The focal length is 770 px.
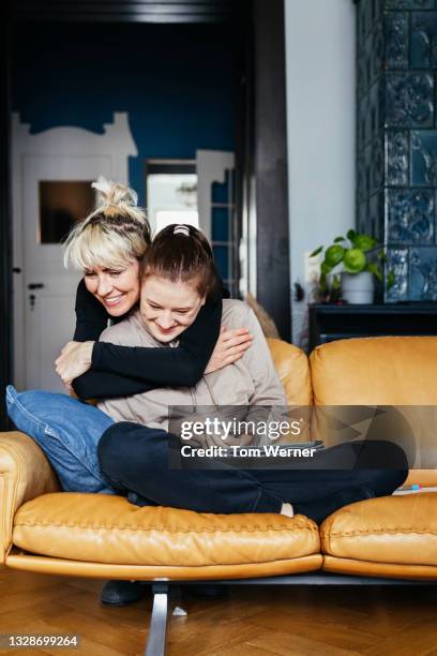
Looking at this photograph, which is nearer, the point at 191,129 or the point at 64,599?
the point at 64,599

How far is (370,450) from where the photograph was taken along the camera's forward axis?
1916 mm

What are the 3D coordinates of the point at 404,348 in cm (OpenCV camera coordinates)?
(56, 6, 230)

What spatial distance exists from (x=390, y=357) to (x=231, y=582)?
913mm

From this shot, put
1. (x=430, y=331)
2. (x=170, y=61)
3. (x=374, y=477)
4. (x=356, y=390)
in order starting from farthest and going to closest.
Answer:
(x=170, y=61) > (x=430, y=331) > (x=356, y=390) > (x=374, y=477)

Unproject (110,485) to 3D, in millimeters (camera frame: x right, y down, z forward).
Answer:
(-259, 377, 1841)

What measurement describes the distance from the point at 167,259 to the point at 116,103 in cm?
481

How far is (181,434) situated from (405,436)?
651 mm

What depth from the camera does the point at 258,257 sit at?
3.78 metres

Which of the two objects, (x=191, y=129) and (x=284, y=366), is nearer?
(x=284, y=366)

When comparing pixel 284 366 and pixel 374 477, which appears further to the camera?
pixel 284 366

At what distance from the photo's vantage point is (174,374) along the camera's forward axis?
1.90 meters

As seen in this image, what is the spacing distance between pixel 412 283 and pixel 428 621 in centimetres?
184

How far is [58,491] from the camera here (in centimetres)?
193

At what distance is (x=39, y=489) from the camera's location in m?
1.78

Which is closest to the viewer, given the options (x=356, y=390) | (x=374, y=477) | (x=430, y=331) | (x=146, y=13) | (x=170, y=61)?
(x=374, y=477)

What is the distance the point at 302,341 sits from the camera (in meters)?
3.77

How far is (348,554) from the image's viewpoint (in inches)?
63.7

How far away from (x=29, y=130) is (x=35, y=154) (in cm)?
20

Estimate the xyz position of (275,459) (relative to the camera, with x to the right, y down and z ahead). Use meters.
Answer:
(0.14, 0.31, 1.84)

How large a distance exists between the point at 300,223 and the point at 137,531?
8.28 feet

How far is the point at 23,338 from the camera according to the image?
6215 millimetres

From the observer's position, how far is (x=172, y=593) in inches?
77.3
